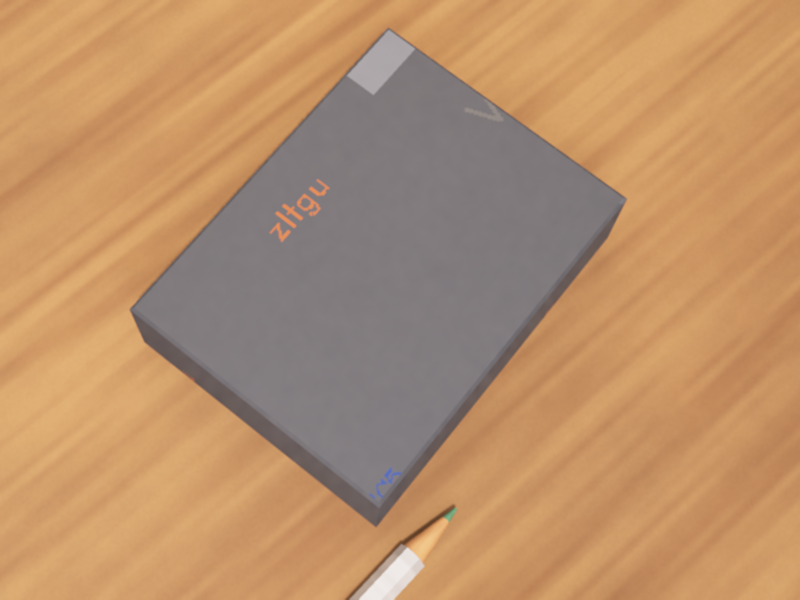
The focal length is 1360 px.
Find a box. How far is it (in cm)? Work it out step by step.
Pixel: (378, 273)
Edge pixels: (247, 424), (500, 108)
Span in the image = sqrt((500 - 247)**2 + (424 - 108)**2) = 405 px
True span ~ 9.3 cm
Distance = focal length * true span / span in the image = 1360 * 9.3 / 405 = 31.2 cm
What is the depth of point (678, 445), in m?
0.316
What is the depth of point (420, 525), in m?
0.308
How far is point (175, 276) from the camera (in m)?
0.298
